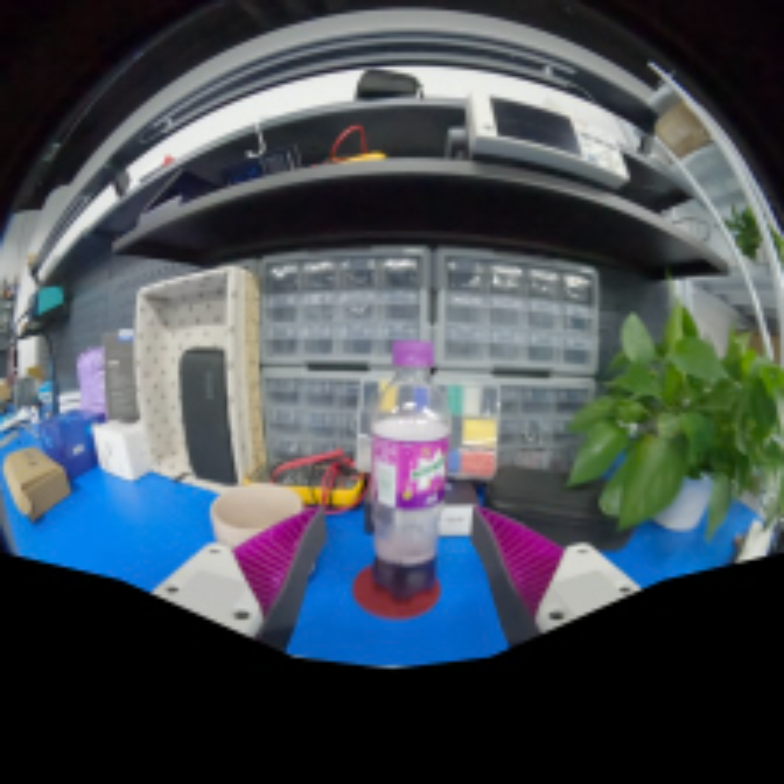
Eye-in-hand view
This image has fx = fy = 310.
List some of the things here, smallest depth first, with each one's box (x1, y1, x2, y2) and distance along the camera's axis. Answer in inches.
1. plastic bottle: [371, 340, 452, 602], 8.0 in
2. red round coaster: [354, 567, 441, 620], 9.8 in
3. beige bowl: [210, 483, 304, 550], 11.2 in
4. black case: [486, 466, 630, 550], 12.1 in
5. black case: [178, 350, 238, 483], 15.4 in

